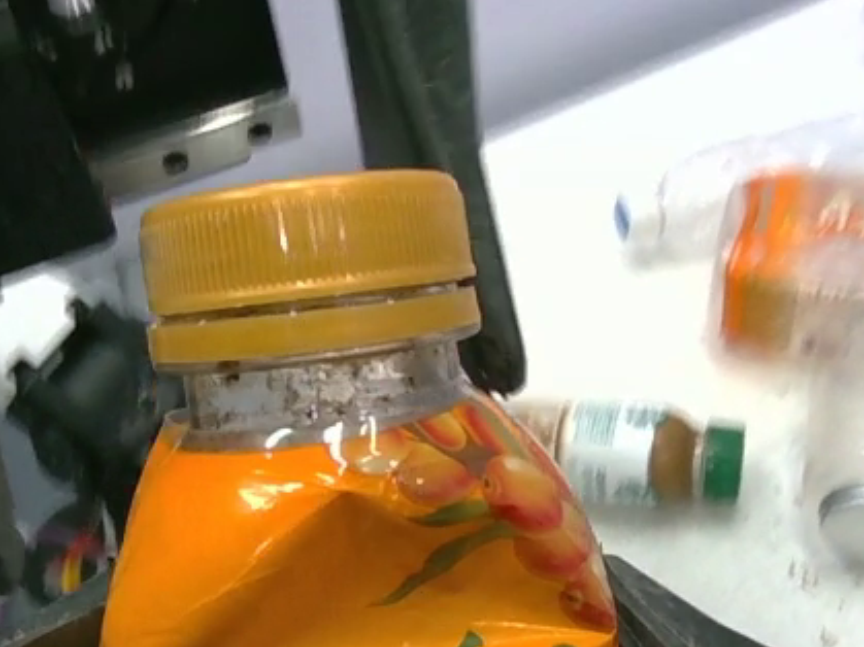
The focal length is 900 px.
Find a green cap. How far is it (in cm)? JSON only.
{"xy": [722, 439], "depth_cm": 45.1}
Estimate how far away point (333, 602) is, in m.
0.091
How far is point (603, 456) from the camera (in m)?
0.460
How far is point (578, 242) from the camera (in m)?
0.639
